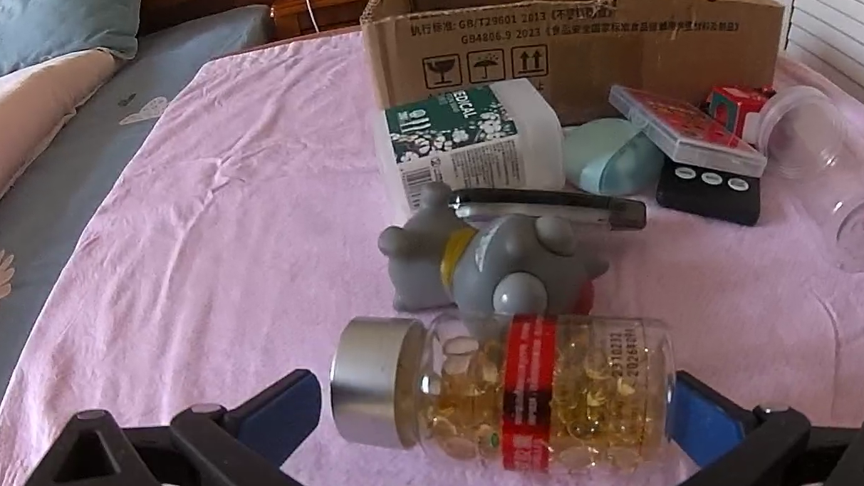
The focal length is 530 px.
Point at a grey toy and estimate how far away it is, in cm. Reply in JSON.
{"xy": [525, 264], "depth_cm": 16.8}
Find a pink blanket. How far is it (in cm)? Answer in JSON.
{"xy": [212, 276], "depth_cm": 22.6}
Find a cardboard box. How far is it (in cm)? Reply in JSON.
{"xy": [580, 19], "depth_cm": 26.2}
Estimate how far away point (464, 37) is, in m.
0.263
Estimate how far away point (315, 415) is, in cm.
12.9
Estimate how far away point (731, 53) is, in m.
0.280
